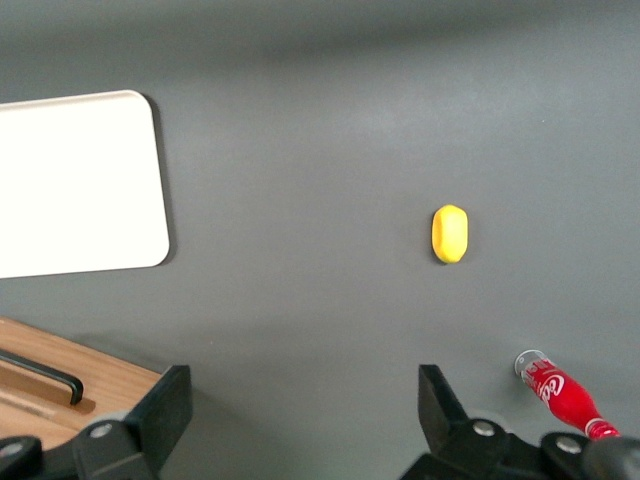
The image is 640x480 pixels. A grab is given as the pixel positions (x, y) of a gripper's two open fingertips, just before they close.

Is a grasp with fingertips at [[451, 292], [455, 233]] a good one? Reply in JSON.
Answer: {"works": false, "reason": "finger_hits_object"}

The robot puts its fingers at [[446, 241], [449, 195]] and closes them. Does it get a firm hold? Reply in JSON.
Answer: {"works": false, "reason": "finger_hits_object"}

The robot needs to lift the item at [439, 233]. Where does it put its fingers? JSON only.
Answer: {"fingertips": [[425, 233], [468, 233]]}

